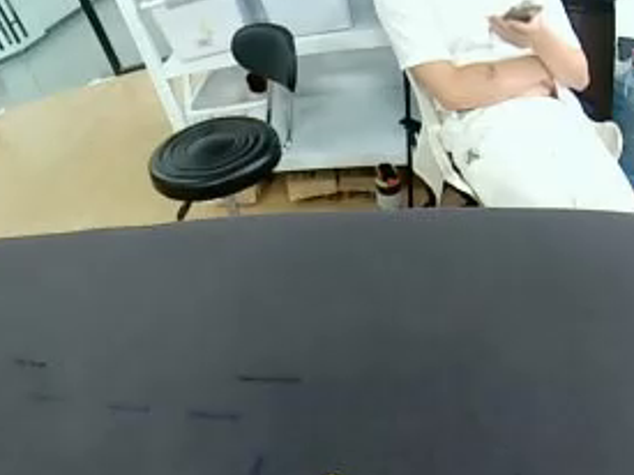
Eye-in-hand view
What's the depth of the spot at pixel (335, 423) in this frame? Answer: 0.293 meters
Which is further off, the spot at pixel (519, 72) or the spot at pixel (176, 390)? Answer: The spot at pixel (519, 72)
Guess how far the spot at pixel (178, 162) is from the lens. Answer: 1.082 meters
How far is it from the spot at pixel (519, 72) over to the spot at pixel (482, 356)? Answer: 0.898 meters
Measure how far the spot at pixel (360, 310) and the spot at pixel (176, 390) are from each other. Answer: 0.148 meters
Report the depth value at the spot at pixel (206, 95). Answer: 1.689 meters
